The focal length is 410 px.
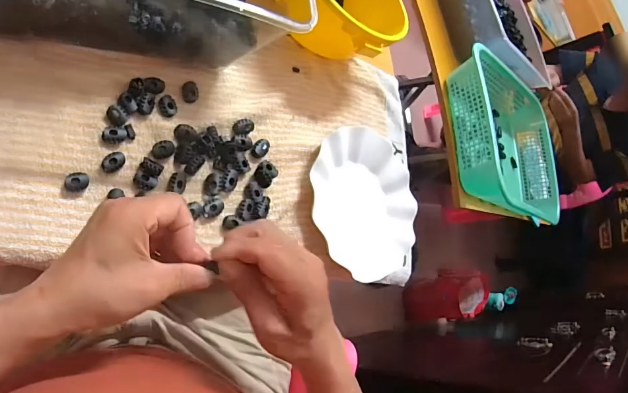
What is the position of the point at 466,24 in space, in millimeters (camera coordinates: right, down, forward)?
(364, -376, 809)

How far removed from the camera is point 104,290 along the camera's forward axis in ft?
0.731

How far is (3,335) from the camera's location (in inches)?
7.36

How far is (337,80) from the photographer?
54.2 centimetres

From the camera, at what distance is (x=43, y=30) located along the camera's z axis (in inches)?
11.53

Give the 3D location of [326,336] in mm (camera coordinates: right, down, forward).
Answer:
(13, 106, 302)

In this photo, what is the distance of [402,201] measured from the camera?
1.846 ft

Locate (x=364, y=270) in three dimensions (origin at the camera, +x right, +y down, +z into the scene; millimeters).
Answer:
(63, 87, 483)

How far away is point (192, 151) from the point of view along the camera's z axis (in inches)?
14.91

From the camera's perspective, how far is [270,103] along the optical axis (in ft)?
1.507

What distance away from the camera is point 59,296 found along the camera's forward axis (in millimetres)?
207

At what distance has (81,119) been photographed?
0.323 meters

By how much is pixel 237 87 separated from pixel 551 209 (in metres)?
0.803
